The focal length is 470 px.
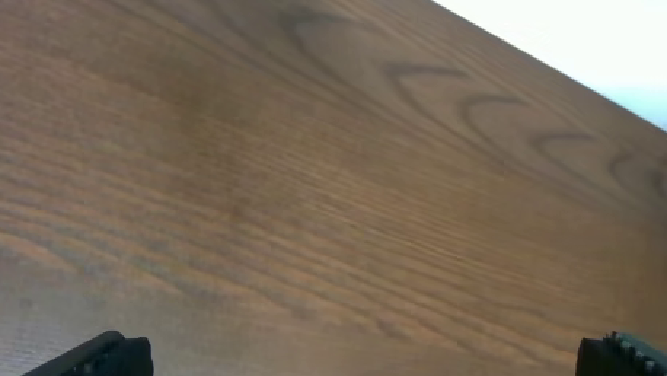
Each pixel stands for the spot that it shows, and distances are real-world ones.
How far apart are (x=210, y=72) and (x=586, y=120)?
18.00 inches

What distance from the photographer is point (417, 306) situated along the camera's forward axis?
441 mm

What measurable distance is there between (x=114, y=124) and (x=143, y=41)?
7.2cm

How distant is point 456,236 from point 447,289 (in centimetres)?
5.3

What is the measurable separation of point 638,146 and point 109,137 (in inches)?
24.87

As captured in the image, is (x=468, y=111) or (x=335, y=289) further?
(x=468, y=111)

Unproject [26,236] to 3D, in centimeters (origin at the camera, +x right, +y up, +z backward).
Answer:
(-20.8, -3.3, -33.5)

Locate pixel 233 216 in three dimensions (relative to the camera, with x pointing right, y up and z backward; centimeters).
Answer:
(-8.0, -2.3, -39.0)

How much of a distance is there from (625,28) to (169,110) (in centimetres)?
46.0

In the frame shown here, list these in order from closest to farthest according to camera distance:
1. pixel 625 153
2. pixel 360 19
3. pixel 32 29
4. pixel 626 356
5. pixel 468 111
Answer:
1. pixel 626 356
2. pixel 32 29
3. pixel 360 19
4. pixel 468 111
5. pixel 625 153

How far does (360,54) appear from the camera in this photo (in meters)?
0.462

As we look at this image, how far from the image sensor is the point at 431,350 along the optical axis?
0.440m

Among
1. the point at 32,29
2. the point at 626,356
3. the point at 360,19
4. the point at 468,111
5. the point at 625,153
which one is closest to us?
the point at 626,356

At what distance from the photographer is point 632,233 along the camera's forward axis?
57.9cm

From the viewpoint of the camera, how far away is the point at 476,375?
454 mm

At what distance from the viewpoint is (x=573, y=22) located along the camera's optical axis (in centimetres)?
48.8

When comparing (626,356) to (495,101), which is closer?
(626,356)

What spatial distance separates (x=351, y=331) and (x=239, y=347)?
0.318 ft

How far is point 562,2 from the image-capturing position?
18.32 inches

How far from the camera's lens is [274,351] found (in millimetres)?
384

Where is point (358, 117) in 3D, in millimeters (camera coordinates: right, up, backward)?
(25, 67, -450)

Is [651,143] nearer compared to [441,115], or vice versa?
[441,115]

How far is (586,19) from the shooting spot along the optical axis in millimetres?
479
